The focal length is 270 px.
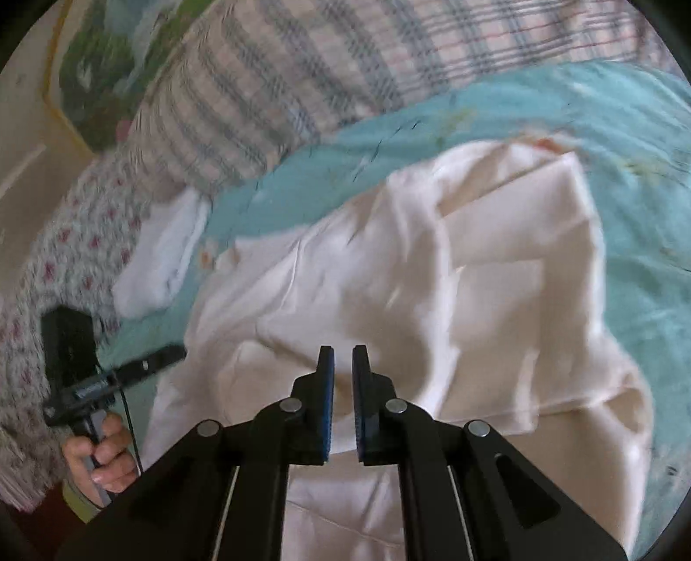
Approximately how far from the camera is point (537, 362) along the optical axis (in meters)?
0.115

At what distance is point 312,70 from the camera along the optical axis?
31.0 centimetres

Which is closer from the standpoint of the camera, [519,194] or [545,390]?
[545,390]

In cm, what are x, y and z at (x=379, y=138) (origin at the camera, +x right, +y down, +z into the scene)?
(4.6, -19.1, 32.5)

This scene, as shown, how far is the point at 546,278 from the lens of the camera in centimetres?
13.6

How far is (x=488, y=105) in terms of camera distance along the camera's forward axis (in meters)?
0.235

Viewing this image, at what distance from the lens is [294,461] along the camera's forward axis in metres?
0.066

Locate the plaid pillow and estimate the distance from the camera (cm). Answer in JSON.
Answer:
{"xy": [266, 93], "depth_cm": 35.4}

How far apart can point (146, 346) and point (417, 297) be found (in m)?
0.568

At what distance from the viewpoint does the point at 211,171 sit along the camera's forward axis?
20.99 inches

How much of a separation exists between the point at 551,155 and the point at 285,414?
0.268 meters

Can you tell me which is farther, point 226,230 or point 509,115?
point 226,230

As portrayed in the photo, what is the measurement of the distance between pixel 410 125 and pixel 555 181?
0.685ft

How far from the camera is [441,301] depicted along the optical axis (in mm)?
159

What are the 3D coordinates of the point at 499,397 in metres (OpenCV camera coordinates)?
(0.083, 0.062, 0.118)

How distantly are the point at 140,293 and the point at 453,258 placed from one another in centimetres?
65.8

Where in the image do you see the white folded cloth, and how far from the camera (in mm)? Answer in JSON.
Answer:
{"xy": [165, 254], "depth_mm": 535}

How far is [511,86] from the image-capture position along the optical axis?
21.9cm
